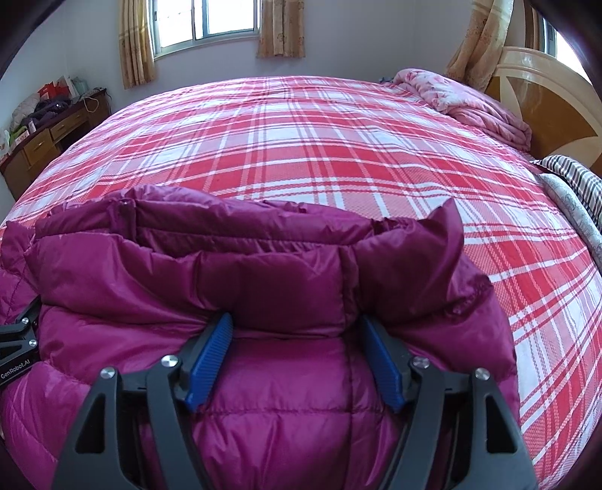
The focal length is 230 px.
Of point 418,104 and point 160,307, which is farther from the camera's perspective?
point 418,104

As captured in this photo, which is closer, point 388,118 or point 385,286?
point 385,286

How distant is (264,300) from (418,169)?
0.255m

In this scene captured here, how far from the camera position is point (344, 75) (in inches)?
57.20

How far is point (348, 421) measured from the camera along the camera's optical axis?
0.283 ft

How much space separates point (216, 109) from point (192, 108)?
0.331 ft

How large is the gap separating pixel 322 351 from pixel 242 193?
0.488ft

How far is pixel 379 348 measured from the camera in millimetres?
87

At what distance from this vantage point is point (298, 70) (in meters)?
1.433

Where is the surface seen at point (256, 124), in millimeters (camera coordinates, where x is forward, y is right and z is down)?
(319, -60, -212)

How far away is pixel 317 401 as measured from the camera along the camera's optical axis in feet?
0.303

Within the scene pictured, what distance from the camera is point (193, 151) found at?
0.876 ft

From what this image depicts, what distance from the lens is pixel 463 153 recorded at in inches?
12.40

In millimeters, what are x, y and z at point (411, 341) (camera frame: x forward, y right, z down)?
(102, 60, 43)

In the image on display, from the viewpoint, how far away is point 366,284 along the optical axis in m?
0.108

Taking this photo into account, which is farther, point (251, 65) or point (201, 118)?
point (251, 65)

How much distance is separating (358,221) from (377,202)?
0.085 metres
